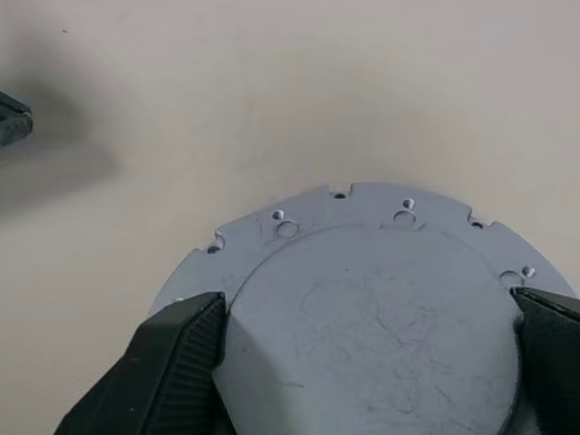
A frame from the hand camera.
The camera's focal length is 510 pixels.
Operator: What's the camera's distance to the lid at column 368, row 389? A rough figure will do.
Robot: 83 millimetres
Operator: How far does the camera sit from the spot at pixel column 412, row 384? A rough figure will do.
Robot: 84 millimetres
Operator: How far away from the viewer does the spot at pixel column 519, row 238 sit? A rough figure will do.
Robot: 109 millimetres
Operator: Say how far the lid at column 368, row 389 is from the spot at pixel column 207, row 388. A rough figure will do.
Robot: 28 millimetres
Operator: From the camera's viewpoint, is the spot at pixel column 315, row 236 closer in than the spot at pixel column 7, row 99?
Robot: Yes
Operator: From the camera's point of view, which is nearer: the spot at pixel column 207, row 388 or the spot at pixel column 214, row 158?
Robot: The spot at pixel column 207, row 388
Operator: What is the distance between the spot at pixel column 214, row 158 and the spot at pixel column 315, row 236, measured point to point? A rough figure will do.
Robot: 76 millimetres
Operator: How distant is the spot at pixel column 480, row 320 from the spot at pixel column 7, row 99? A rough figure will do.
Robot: 151 millimetres
